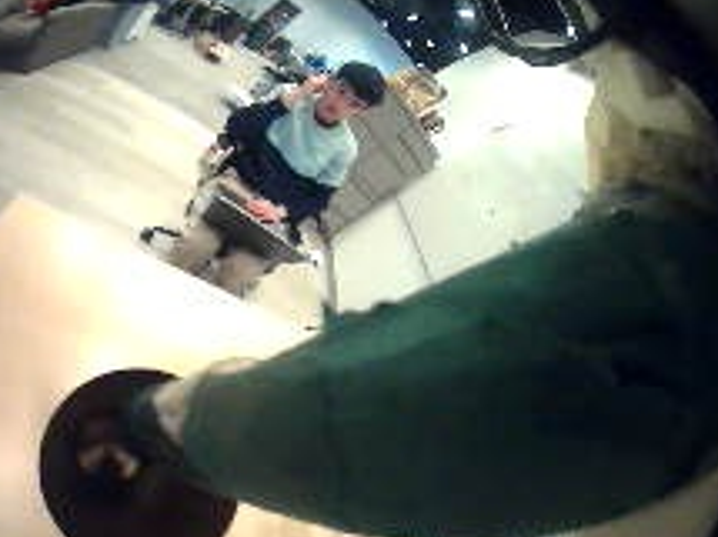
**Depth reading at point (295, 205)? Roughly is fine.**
106 centimetres.

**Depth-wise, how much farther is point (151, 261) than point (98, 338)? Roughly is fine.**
14 centimetres.

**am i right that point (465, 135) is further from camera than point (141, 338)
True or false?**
True.

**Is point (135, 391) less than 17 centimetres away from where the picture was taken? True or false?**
True.

